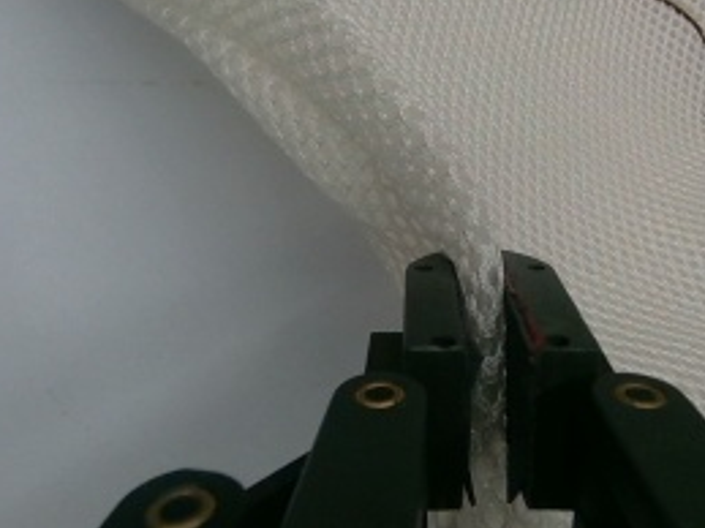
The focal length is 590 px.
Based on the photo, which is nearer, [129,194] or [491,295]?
[491,295]

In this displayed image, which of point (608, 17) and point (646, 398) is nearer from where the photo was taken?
point (646, 398)

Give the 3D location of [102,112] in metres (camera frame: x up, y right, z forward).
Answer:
(0.044, -0.071, 0.179)

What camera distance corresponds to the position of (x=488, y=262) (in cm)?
10.1

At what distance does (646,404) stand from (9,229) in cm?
15.5

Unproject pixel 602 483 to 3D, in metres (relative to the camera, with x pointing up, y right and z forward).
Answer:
(-0.026, 0.030, 0.067)

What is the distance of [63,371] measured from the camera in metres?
0.146

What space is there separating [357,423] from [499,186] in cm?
12.0

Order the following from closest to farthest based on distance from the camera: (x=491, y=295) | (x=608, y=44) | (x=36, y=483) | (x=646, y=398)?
(x=646, y=398), (x=491, y=295), (x=36, y=483), (x=608, y=44)

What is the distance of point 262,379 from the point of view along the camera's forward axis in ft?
0.488

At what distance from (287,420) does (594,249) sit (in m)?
0.100

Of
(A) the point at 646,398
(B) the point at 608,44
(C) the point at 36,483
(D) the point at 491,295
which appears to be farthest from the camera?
(B) the point at 608,44

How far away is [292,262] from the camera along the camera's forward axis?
0.536ft

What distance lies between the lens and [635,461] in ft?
0.195

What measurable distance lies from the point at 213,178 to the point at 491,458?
0.116 meters

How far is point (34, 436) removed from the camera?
0.457 ft

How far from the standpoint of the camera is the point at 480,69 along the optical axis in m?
0.176

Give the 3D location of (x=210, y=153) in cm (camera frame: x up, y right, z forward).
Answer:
(3.2, -4.0, 17.6)

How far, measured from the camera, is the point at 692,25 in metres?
0.193

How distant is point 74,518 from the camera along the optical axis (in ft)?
0.435

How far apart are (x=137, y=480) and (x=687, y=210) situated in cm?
17.3

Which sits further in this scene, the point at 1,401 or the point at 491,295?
the point at 1,401
